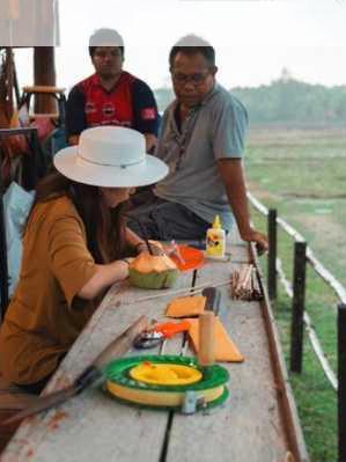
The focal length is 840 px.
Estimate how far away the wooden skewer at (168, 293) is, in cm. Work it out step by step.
Edge pixels: (119, 303), (229, 284)
Physical size ≈ 29.6 cm
Size in the image = √((229 − 119)² + (303 − 284)²) = 112 px
Depth = focal length × physical size ÷ size in the image = 840 × 29.6 ÷ 112 = 222.0 cm
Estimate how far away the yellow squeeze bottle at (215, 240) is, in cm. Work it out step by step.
Edge pixels: (217, 215), (215, 259)
Physical size ≈ 14.4 cm
Size in the image = √((217 − 215)² + (259 − 215)²) = 44 px
Depth = focal length × physical size ÷ size in the image = 840 × 14.4 ÷ 44 = 274.9 cm
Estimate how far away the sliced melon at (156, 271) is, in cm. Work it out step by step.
Edge pixels: (128, 270), (178, 270)
Physical size ≈ 13.5 cm
Size in the image = 178 − 128 = 50 px
Depth = focal length × physical size ÷ size in the image = 840 × 13.5 ÷ 50 = 226.8 cm
